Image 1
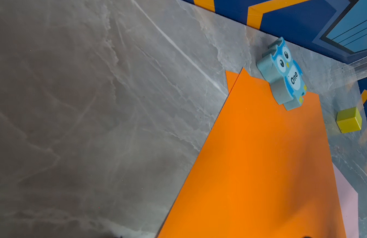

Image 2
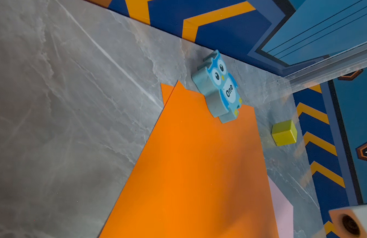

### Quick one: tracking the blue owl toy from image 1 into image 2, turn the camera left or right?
Left

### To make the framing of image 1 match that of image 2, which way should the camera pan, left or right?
Right

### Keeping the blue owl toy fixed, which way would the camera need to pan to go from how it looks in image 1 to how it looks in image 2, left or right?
Right

